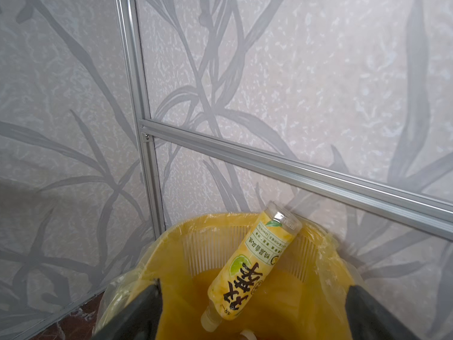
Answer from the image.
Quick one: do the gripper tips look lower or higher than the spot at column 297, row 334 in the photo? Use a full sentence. In the photo, the gripper tips appear higher than the spot at column 297, row 334.
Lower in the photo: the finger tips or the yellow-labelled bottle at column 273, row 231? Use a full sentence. In the photo, the finger tips appear lower than the yellow-labelled bottle at column 273, row 231.
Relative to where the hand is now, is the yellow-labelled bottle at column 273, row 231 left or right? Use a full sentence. The yellow-labelled bottle at column 273, row 231 is positioned to the gripper's right.
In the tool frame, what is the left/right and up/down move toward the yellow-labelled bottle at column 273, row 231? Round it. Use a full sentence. The sideways and vertical offset from the gripper's axis to the yellow-labelled bottle at column 273, row 231 is 3 centimeters right and 10 centimeters down.
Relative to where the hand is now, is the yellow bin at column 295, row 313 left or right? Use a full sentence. The yellow bin at column 295, row 313 is positioned to the gripper's right.
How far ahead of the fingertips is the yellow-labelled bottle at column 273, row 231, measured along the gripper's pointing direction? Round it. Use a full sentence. The yellow-labelled bottle at column 273, row 231 lies ahead of the gripper tips, along the gripper axis, by 15 centimeters.
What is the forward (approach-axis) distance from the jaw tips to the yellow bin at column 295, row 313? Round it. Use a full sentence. Moving straight along its axis, the tool tip reaches the level of the yellow bin at column 295, row 313 after 16 centimeters.
